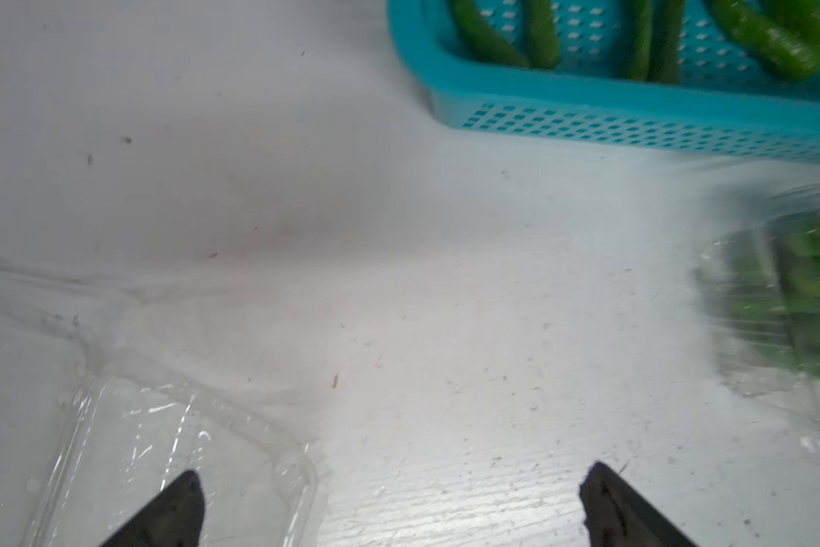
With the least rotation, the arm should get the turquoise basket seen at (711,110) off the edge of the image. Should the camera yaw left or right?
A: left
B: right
A
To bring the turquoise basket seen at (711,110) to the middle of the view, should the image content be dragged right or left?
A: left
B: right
A
